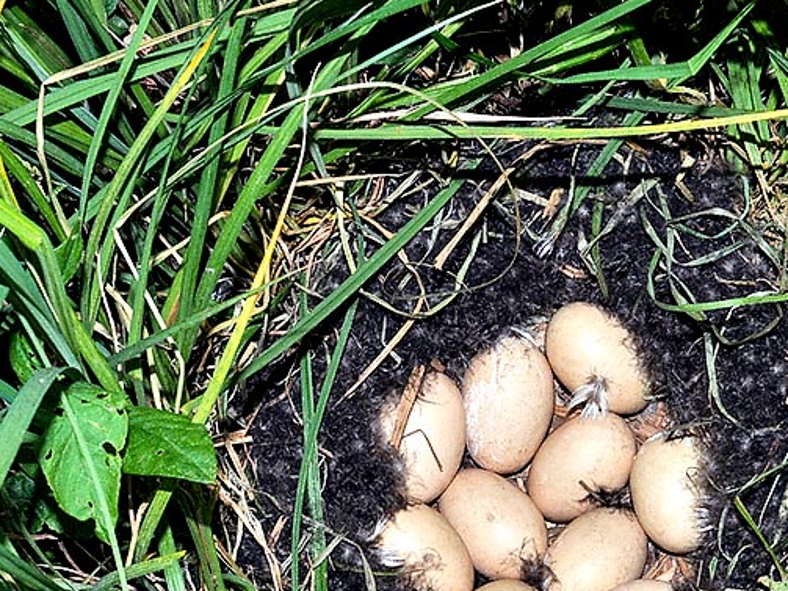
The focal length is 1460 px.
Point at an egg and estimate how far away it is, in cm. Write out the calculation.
Pixel: (508, 403)
Opposite edges: (500, 472), (516, 336)
Size in pixels = sqrt((516 - 500)^2 + (472 - 336)^2) = 137 px
Real size ≈ 5.7 cm
Distance = focal length * real size / size in pixels = 1460 * 5.7 / 137 = 60.7 cm
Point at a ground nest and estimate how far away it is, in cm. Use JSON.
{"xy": [466, 304], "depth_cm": 59.1}
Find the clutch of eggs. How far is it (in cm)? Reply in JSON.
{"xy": [542, 488], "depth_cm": 62.3}
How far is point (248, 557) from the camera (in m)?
0.553
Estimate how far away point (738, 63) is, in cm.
54.2
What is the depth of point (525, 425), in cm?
61.2
